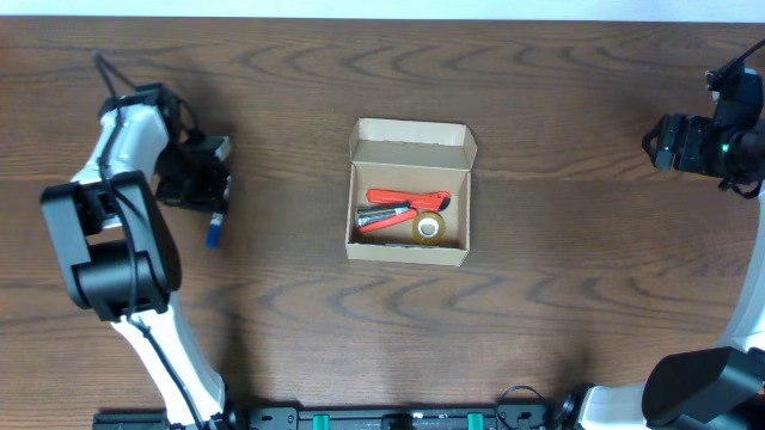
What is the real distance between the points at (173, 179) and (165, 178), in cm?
1.7
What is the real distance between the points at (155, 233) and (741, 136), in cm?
61.7
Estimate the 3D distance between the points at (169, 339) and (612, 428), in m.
0.494
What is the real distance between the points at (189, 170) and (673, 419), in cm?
66.7
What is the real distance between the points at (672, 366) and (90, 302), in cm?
53.9
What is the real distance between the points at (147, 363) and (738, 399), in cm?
55.3
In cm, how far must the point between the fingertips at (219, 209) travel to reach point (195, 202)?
8.2
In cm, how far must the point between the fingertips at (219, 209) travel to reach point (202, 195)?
10.5
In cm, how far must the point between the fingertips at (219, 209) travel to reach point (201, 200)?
10.7
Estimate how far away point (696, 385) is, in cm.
42.6
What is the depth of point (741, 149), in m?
0.574
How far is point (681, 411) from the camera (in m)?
0.444
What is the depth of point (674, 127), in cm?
65.0
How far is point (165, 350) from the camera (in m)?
0.586
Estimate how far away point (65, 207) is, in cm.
50.2
